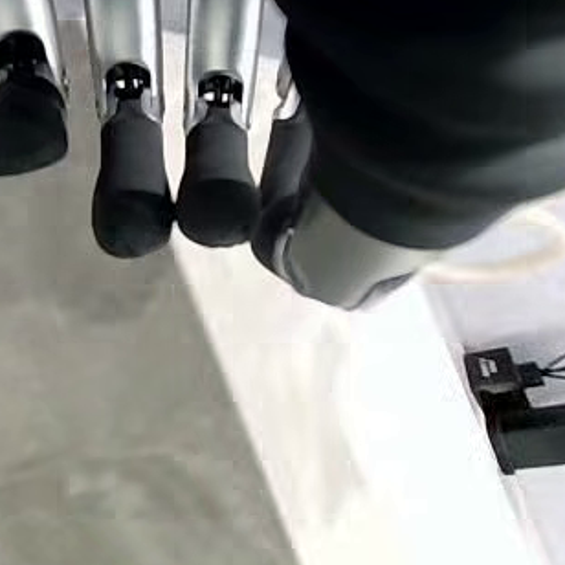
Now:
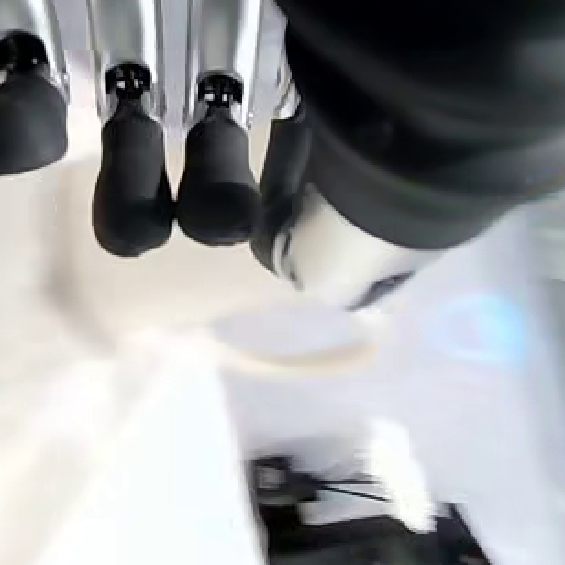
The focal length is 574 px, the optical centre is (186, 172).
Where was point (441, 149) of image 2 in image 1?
on the gripper
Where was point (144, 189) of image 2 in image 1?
on the gripper
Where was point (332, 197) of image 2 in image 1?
on the gripper
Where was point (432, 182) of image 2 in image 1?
on the gripper
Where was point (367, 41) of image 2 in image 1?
on the gripper
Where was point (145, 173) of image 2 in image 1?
on the gripper
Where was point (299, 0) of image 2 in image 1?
on the gripper
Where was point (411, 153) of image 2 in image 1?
on the gripper
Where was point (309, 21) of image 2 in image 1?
on the gripper
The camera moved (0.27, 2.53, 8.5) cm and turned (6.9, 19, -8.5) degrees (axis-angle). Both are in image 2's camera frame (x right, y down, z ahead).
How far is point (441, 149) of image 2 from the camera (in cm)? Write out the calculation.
Same point in image 1: it moves with the camera, so can't triangulate
Depth by eye ≈ 7.3 cm
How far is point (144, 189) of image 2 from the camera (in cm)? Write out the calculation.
Same point in image 1: it moves with the camera, so can't triangulate
Depth by eye ≈ 13.5 cm
